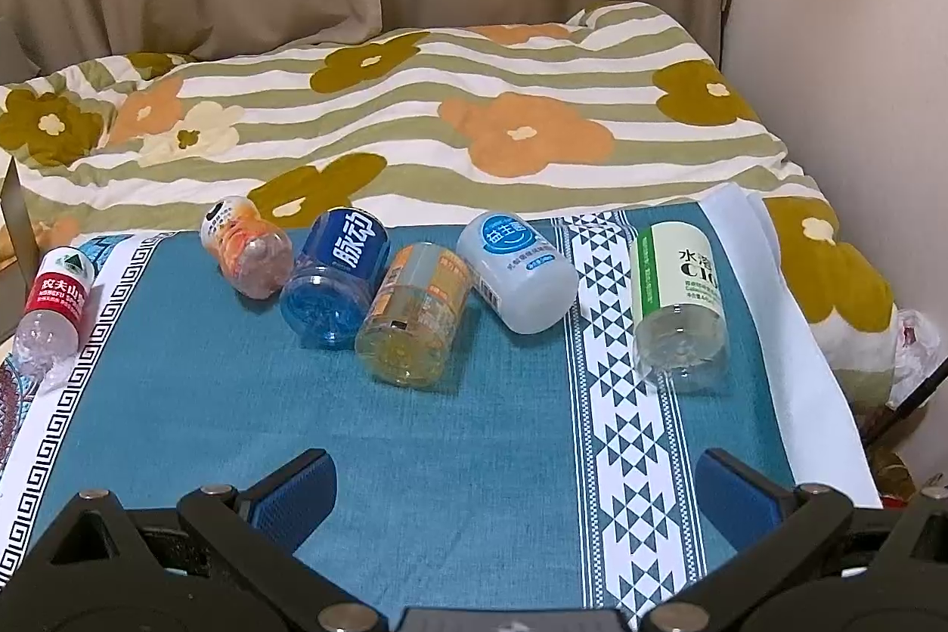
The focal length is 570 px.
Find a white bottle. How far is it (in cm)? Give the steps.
Pixel: (530, 284)
Edges: (469, 224), (562, 317)
Span in the image = √((562 − 469)² + (317 − 224)²) = 132 px
True span ≈ 9.1 cm
Distance = focal length × true span / span in the image = 570 × 9.1 / 132 = 39.3 cm
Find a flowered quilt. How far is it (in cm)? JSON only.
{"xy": [605, 106], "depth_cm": 92.7}
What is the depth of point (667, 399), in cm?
35.8
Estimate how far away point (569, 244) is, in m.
0.462
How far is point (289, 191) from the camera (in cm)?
81.3
